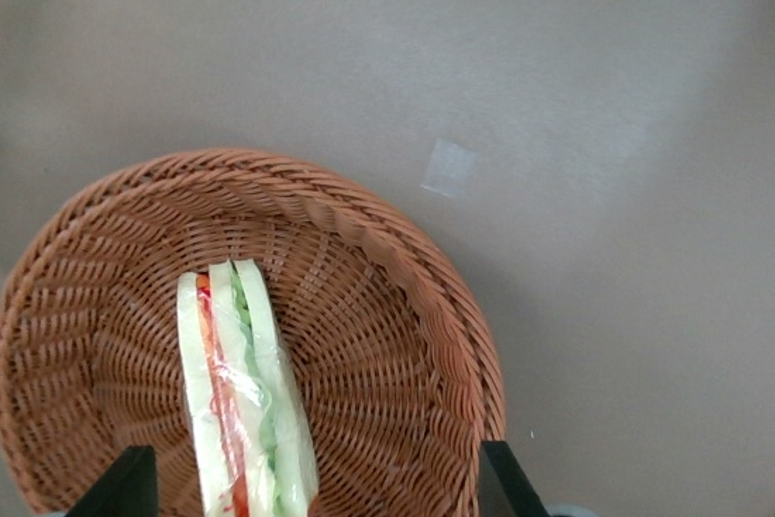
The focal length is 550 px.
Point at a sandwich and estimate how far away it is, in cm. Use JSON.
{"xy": [244, 410], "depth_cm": 26.4}
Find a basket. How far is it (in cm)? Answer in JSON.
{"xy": [395, 327], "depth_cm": 33.3}
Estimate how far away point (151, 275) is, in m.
0.344
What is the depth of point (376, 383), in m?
0.340
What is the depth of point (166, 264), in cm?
33.9
